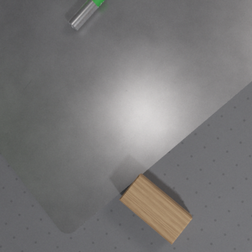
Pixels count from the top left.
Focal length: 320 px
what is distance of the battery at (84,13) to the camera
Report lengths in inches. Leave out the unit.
14.7
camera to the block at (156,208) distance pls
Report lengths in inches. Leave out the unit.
12.8
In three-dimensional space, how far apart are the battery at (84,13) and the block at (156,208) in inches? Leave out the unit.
9.2
